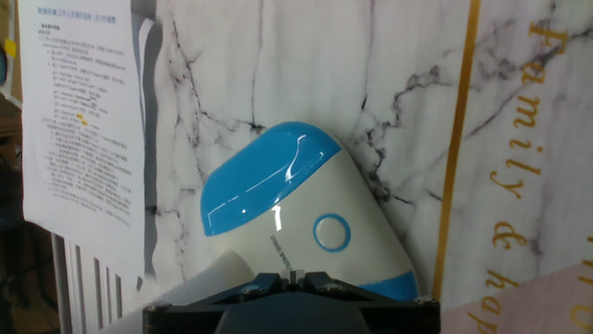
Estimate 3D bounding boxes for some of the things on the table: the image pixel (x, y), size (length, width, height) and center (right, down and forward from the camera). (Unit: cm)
- blue and white hair dryer: [294, 198]; [16.9, 10.7, 3.5]; [0.2, 2.3, 30.3] cm

